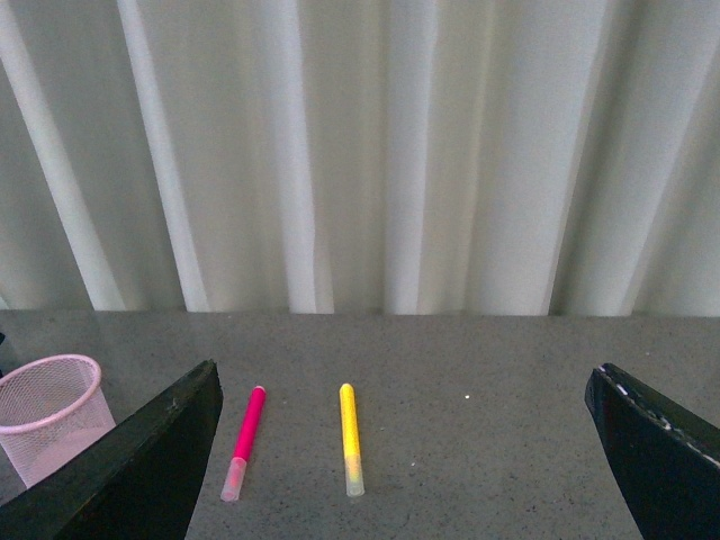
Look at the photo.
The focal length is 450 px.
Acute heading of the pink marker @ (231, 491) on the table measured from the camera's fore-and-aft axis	0 degrees
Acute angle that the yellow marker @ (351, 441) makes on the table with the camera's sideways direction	85 degrees
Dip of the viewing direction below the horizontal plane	28 degrees
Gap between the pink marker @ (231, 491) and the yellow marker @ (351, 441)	0.084 m
